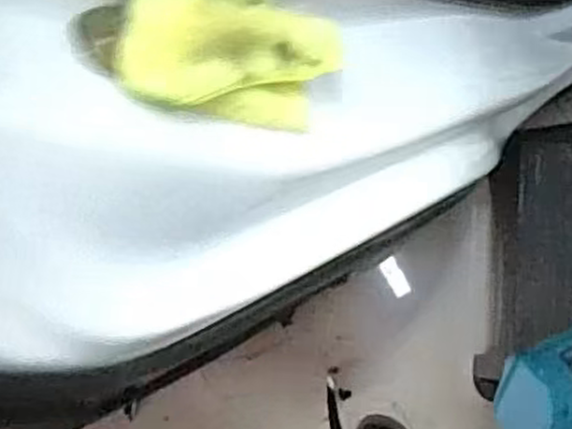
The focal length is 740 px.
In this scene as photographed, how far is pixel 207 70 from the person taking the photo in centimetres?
37.8

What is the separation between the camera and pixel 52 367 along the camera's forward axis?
369mm

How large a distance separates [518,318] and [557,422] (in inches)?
19.93

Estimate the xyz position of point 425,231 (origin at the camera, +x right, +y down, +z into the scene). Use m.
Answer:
(0.238, 0.027, 1.249)

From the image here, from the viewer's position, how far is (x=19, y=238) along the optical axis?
35.0cm

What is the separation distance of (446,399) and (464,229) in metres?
0.281

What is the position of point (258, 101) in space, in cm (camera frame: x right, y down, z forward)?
(-1.5, -6.4, 42.0)

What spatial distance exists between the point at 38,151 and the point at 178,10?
0.094 metres

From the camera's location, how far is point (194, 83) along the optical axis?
0.375m

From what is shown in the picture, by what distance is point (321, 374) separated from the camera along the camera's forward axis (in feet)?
4.108

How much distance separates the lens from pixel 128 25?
1.172 feet

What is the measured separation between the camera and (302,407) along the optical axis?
125.2 centimetres

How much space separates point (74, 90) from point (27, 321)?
4.51 inches

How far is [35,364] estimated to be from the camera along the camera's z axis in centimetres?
35.8

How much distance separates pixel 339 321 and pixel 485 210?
313 millimetres

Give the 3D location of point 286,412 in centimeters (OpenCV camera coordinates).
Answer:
(0.4, 32.4, 125.3)

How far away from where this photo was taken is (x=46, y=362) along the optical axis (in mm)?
363
